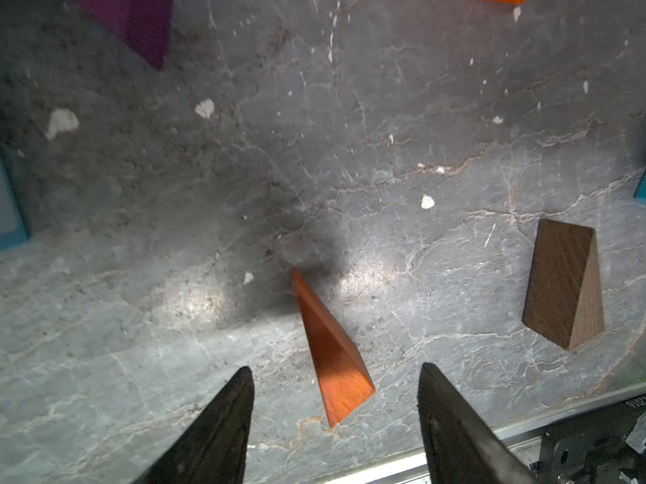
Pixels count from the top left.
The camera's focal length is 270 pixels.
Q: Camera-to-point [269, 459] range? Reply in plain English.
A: Point [269, 459] sits 0.16m from the camera.
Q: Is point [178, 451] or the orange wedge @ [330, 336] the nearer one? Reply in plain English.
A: Between point [178, 451] and the orange wedge @ [330, 336], the one more in the foreground is point [178, 451].
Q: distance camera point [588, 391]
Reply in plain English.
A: The distance from the camera to point [588, 391] is 0.20m.
